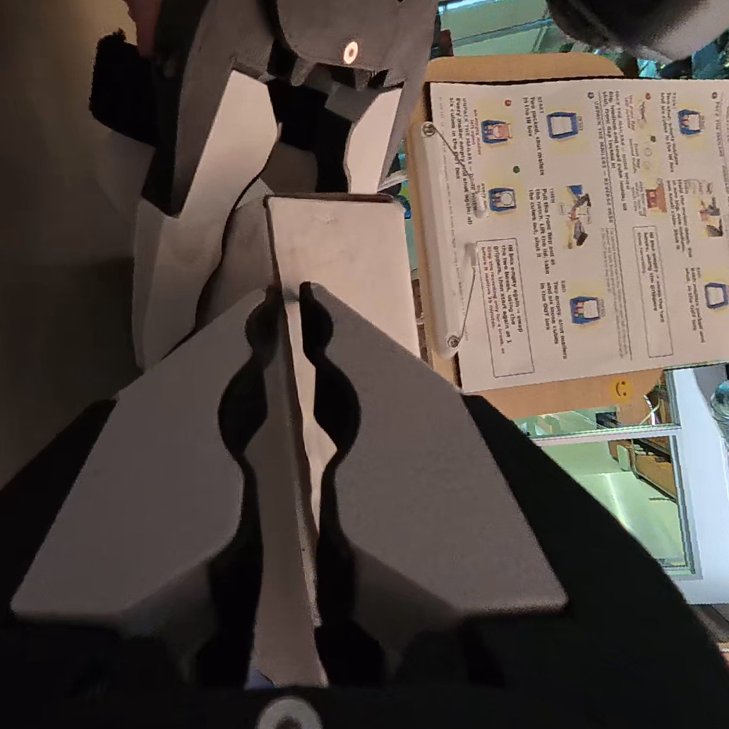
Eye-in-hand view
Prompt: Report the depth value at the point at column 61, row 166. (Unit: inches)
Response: 7.1 inches.

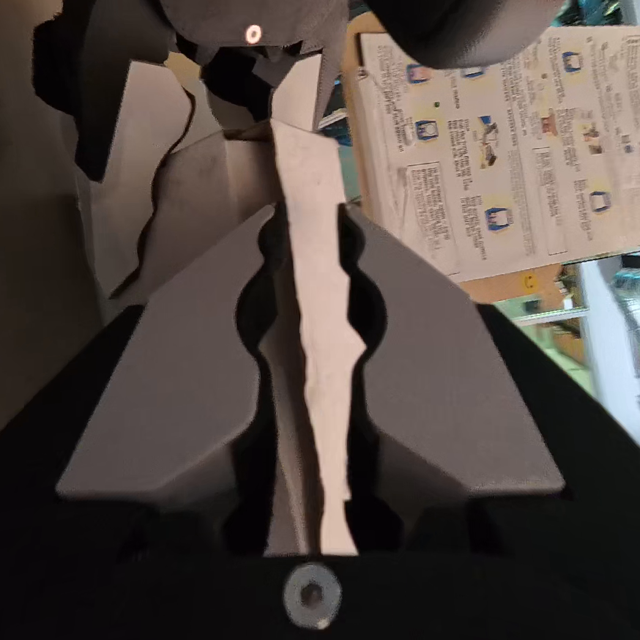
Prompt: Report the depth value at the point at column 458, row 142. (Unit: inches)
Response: 21.0 inches.

